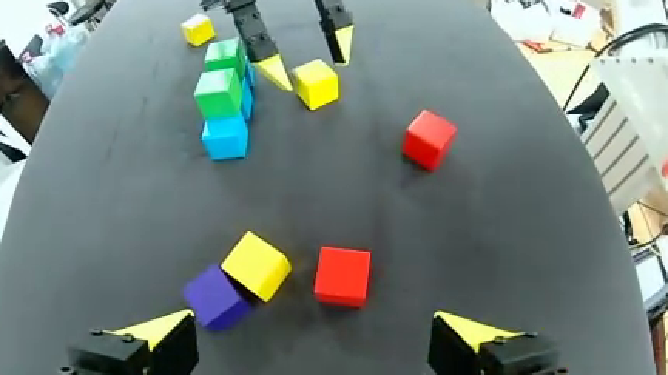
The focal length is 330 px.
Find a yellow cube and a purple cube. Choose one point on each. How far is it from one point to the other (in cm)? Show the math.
Yellow cube: at (258, 267), depth ≈ 19.4 cm
Purple cube: at (210, 292), depth ≈ 18.9 cm
Offset across the image ≈ 3.4 cm
Depth offset = 19.4 - 18.9 = 0.5 cm
Distance = √(offset across the image² + depth offset²) = √(3.4² + 0.5²) = 3.4 cm
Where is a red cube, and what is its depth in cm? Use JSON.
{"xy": [429, 136], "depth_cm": 23.0}
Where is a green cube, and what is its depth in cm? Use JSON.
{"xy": [221, 90], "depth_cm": 23.4}
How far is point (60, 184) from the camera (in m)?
0.289
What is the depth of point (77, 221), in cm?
26.2
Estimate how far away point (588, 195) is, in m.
0.221
